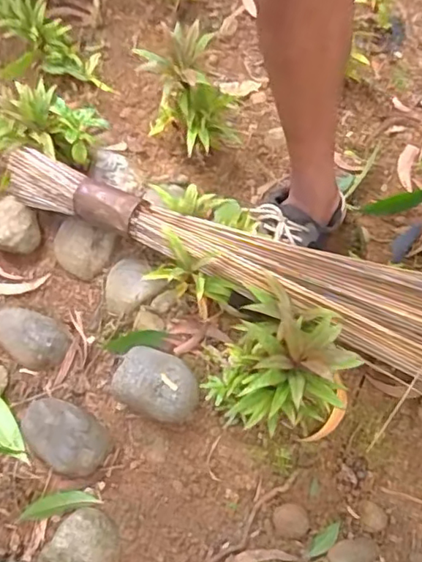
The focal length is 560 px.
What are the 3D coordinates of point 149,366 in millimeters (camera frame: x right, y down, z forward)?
(-72, 103, 662)

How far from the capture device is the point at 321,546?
23.83 inches

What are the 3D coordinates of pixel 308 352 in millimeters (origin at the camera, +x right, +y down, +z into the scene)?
(96, 71, 544)

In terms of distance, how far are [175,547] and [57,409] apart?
0.210m

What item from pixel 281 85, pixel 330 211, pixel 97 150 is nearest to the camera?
pixel 281 85

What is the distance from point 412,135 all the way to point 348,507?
1.800ft

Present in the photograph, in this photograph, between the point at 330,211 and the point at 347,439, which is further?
the point at 330,211

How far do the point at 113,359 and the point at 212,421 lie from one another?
0.159 meters

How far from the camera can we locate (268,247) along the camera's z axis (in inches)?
25.33

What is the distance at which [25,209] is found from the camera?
793mm

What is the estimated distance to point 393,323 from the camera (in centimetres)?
58.2

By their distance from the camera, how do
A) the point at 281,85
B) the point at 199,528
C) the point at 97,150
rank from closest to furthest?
the point at 281,85
the point at 199,528
the point at 97,150

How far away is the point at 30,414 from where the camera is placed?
25.92 inches

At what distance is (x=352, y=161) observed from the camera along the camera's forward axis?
836 mm

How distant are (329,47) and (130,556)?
0.568m

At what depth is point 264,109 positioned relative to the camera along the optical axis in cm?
89.9

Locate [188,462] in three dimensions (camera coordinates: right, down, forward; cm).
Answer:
(-2.7, 21.8, 65.3)

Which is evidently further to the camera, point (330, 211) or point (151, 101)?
point (151, 101)

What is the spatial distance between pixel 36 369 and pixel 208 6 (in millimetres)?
699

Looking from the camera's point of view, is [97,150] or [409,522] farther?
[97,150]

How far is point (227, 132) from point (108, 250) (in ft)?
0.821

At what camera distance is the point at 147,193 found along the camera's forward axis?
32.56 inches

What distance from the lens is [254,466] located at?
2.094ft
